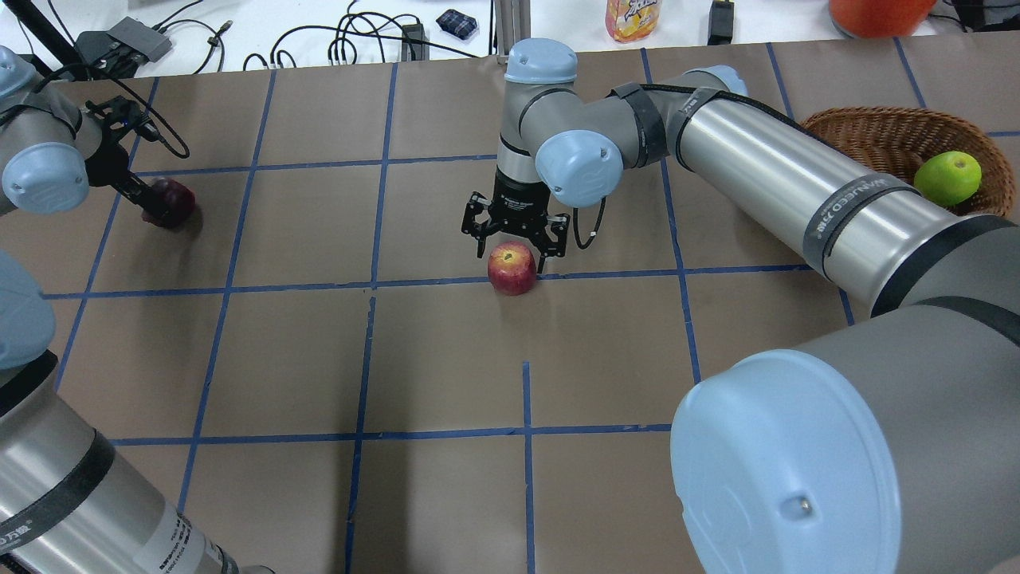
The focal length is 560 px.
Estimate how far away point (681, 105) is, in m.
0.532
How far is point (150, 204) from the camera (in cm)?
83.4
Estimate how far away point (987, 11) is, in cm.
108.1
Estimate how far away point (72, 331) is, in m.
0.896
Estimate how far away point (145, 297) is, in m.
0.907
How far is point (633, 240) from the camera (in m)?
0.902
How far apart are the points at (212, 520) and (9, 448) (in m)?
0.478
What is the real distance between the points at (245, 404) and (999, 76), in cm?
139.0
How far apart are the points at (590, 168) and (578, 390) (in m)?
0.382
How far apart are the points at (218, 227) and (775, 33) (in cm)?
115.7
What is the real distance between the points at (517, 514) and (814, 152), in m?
0.563
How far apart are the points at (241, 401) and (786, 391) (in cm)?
79.9
